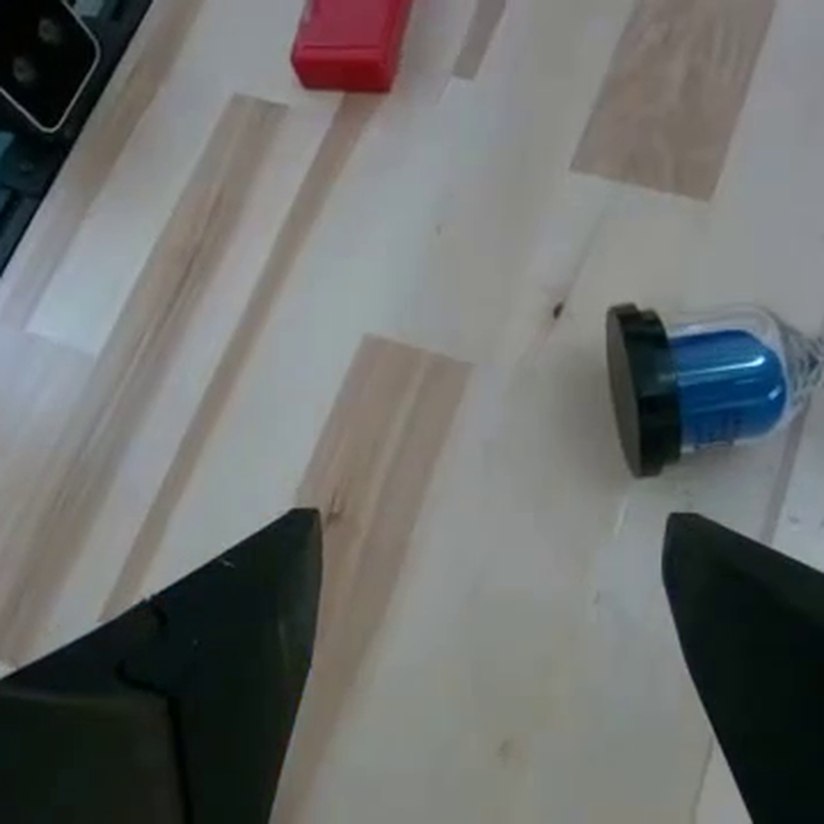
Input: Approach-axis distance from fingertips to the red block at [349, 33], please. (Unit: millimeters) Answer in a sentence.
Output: Depth-wise, along the approach, the red block at [349, 33] lies in front of the fingers by 189 mm.
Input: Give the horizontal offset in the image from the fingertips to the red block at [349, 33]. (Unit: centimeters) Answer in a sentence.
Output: To line the gripper up with the red block at [349, 33], it needs to move 3.7 cm to the left.
